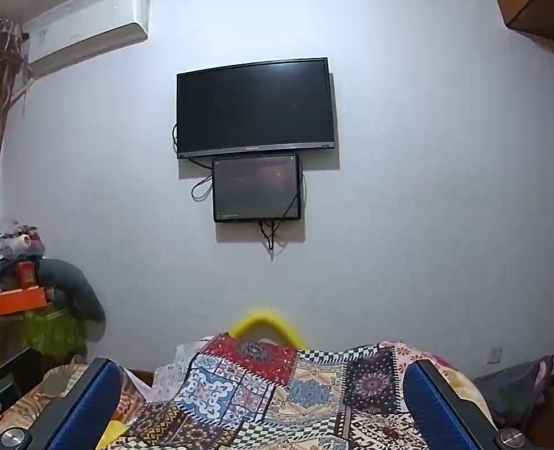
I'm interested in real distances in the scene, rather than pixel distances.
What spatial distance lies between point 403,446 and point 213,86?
159.0 centimetres

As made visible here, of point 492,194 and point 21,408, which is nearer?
point 21,408

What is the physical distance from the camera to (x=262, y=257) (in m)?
1.63

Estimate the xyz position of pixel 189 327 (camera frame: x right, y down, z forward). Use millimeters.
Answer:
(-442, 514, 1685)

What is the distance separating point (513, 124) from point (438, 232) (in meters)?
0.74

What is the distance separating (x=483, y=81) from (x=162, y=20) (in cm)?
173.3

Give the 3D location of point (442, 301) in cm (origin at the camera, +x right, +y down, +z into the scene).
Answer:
(80.5, 35.0, 153.2)

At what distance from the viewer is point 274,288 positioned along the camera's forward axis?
5.349ft

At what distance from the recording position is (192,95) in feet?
5.19

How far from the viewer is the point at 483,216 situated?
149.7cm

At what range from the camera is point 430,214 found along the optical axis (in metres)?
1.53

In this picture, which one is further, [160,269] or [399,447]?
[160,269]

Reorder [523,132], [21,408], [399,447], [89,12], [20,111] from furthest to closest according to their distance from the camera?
[20,111]
[89,12]
[523,132]
[21,408]
[399,447]

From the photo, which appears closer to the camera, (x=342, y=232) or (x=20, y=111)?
(x=342, y=232)

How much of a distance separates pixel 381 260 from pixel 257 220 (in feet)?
1.96

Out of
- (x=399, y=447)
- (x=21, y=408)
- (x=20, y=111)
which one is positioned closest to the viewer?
(x=399, y=447)

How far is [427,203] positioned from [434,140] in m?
0.31

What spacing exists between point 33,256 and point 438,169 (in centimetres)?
201.1

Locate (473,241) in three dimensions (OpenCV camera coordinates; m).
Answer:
(0.945, 0.053, 1.506)

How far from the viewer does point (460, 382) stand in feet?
2.36

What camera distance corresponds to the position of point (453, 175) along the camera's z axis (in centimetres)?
151.4

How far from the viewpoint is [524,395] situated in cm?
117.2

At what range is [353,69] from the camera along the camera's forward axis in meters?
1.56
